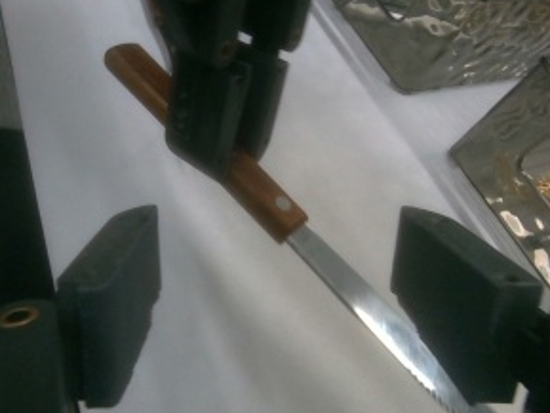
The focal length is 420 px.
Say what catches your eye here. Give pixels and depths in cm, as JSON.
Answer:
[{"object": "knife", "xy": [284, 214], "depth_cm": 13.9}]

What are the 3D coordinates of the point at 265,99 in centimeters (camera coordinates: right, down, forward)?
(-0.3, -3.6, 13.9)

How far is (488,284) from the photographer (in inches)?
2.83

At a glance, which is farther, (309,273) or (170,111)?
(309,273)

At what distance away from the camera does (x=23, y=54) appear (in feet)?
0.70

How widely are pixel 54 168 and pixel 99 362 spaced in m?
0.15

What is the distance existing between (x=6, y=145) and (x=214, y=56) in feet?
0.77

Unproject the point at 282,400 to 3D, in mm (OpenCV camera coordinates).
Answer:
(3, 78, 167)

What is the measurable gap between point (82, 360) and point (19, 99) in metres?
0.18

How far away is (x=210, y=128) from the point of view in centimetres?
12.7

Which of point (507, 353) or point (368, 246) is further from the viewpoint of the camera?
point (368, 246)

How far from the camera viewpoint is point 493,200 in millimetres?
261

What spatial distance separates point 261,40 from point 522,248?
20.4 centimetres

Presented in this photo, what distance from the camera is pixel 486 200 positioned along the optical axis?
0.868 ft

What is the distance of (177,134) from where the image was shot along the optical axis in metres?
0.14

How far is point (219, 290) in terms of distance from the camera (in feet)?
0.59

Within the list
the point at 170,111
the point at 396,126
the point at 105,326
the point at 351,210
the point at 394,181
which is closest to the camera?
the point at 105,326

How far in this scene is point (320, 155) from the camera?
24.5cm
